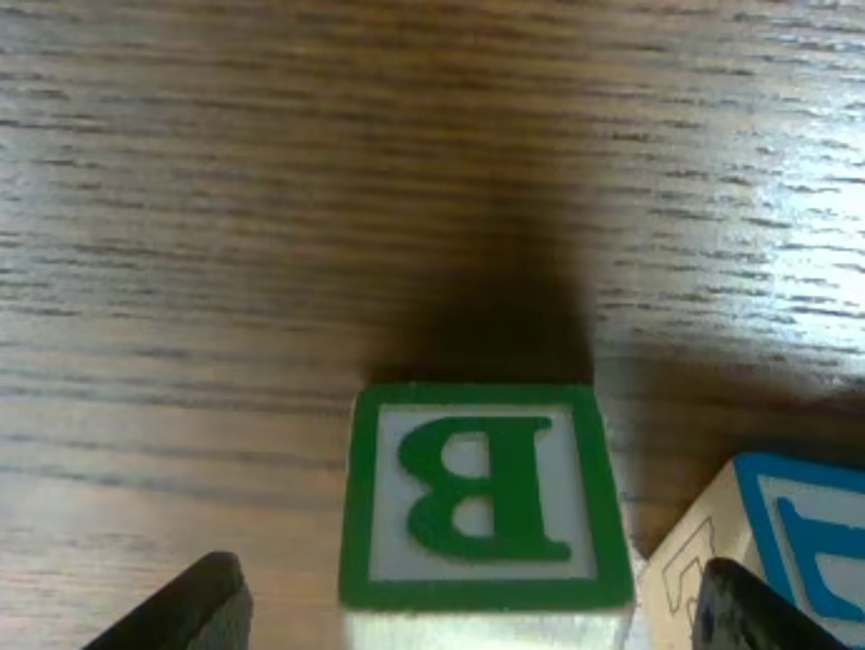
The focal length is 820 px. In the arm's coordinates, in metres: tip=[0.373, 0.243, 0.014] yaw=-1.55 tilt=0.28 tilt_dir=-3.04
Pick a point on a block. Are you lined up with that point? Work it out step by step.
Block: pixel (487, 588)
Spot straight below the gripper: (465, 597)
Gap right in the image ≈ 0.002 m
Gap up in the image ≈ 0.015 m
Image right, in the arm's axes = (cos(yaw), sin(yaw)) = (cos(-1.55), sin(-1.55)) = (0.021, -1.000)
Image up, in the arm's axes = (-sin(yaw), cos(yaw)) = (1.000, 0.021)
Move = gap right × image right + gap up × image up = 0.002 × (0.021, -1.000) + 0.015 × (1.000, 0.021) = (0.015, -0.002) m
Target = tip + move = (0.373, 0.243) + (0.015, -0.002) = (0.388, 0.241) m
Distance to move = √(0.015² + (-0.002)²) = 0.015 m
Lined up (within 0.02 m)? 0.015 < 0.02, so yes
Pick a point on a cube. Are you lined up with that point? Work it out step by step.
Cube: pixel (828, 528)
Spot straight below the gripper: (465, 597)
Gap right in the image ≈ 0.047 m
Gap up in the image ≈ -0.001 m
Image right, in the arm's axes = (cos(yaw), sin(yaw)) = (cos(-1.55), sin(-1.55)) = (0.021, -1.000)
Image up, in the arm's axes = (-sin(yaw), cos(yaw)) = (1.000, 0.021)
Move = gap right × image right + gap up × image up = 0.047 × (0.021, -1.000) + (-0.001) × (1.000, 0.021) = (0.000, -0.047) m
Target = tip + move = (0.373, 0.243) + (0.000, -0.047) = (0.373, 0.196) m
Distance to move = √(0.000² + (-0.047)²) = 0.047 m
Lined up (within 0.02 m)? 0.047 ≥ 0.02, so no
